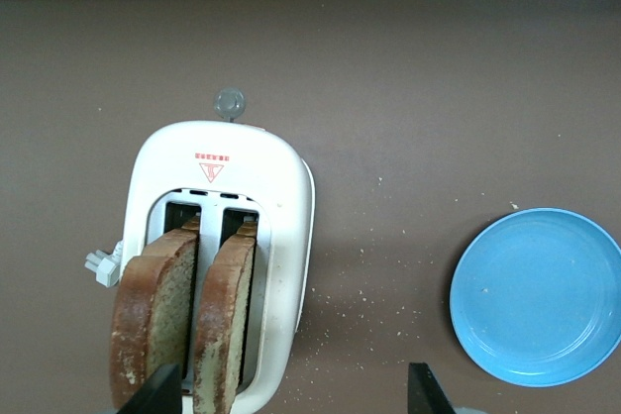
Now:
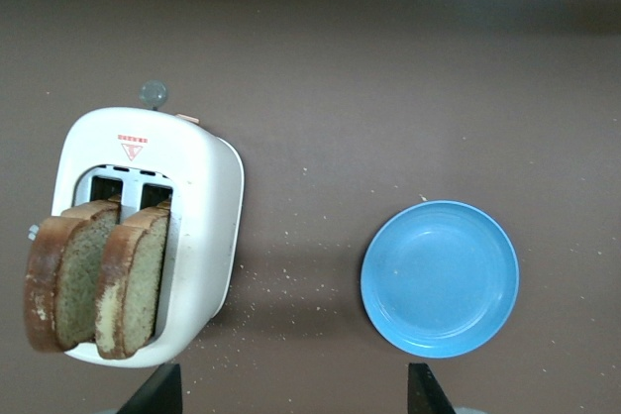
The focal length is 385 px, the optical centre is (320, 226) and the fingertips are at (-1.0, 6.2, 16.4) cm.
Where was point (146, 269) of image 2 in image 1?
[239, 312]
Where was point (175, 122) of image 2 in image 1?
[261, 135]
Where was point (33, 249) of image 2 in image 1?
[118, 299]
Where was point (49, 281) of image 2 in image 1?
[138, 338]
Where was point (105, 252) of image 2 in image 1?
[200, 298]
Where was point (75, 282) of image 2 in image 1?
[162, 333]
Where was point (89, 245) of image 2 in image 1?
[173, 286]
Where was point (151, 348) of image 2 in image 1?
[240, 399]
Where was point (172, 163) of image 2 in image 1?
[259, 184]
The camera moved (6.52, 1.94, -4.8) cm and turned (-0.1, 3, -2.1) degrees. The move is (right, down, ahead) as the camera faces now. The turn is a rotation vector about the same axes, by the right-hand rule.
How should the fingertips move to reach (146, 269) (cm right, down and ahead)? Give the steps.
In image 1: (239, 312)
Lens distortion: small
With the camera's turn undone = (239, 312) rotated by (0.1, -3, 2.1) degrees = (215, 309)
Disparity in x = 215 - 146 = 69 px
Pixels from centre = 215 - 320 = -105 px
Depth = (focal length × move right - pixels from centre × move ahead) / disparity = (385 × 6.52 - (-105) × (-4.8)) / 69 = (2510.2 - 504) / 69 = 2006.2 / 69 = 29.1 cm
Right of the camera = (x - centre x) × depth / focal length = (146 - 320) × 29.1 / 385 = -13.2 cm
Down from the camera = (y - centre y) × depth / focal length = (269 - 226) × 29.1 / 385 = 3.3 cm
Offset = (right, down, depth) - fingertips = (-13.2, 3.3, 29.1) - (-1.0, 6.2, 16.4) = (-12.2, -2.9, 12.7) cm
Would closing now pinch that exact spot? no
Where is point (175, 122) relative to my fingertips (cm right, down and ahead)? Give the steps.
In image 1: (261, 135)
Lens distortion: small
With the camera's turn undone = (261, 135) rotated by (0.1, -3, 2.1) degrees = (244, 131)
Disparity in x = 244 - 175 = 69 px
Pixels from centre = 244 - 320 = -76 px
Depth = (focal length × move right - pixels from centre × move ahead) / disparity = (385 × 6.52 - (-76) × (-4.8)) / 69 = (2510.2 - 364.8) / 69 = 2145.4 / 69 = 31.1 cm
Right of the camera = (x - centre x) × depth / focal length = (175 - 320) × 31.1 / 385 = -11.7 cm
Down from the camera = (y - centre y) × depth / focal length = (122 - 226) × 31.1 / 385 = -8.4 cm
Offset = (right, down, depth) - fingertips = (-11.7, -8.4, 31.1) - (-1.0, 6.2, 16.4) = (-10.7, -14.6, 14.7) cm
Would closing now pinch that exact spot? no
